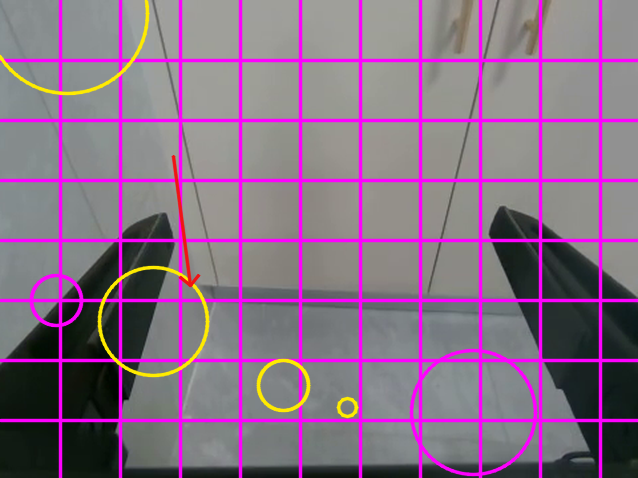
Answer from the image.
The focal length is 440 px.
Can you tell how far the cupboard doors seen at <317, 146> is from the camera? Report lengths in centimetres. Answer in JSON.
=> {"answer_cm": 57.3}
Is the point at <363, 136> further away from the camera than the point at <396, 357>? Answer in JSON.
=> {"answer": false}
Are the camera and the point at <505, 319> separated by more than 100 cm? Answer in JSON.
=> {"answer": false}
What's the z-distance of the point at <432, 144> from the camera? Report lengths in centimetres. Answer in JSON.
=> {"answer_cm": 56.5}
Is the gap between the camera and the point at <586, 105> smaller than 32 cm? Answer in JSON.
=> {"answer": false}
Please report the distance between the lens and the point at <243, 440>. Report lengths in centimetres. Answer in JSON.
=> {"answer_cm": 68.6}
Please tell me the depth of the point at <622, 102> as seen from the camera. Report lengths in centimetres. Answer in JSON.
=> {"answer_cm": 51.9}
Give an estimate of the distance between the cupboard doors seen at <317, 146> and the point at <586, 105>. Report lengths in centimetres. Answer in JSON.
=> {"answer_cm": 32.8}
